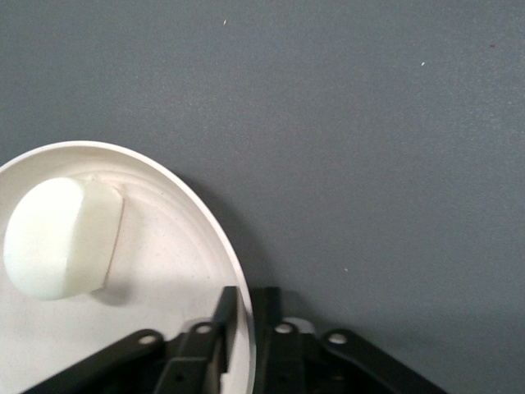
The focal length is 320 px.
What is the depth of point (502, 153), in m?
0.150
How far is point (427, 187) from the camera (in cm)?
15.7
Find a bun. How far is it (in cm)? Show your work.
Location: (59, 238)
Edge pixels: (47, 300), (74, 178)
Size in pixels = √((74 − 47)² + (300 − 178)²) = 125 px
True size ≈ 5.9 cm
Depth = focal length × true size ÷ size in pixels = 320 × 5.9 ÷ 125 = 15.1 cm
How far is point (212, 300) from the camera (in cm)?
16.6
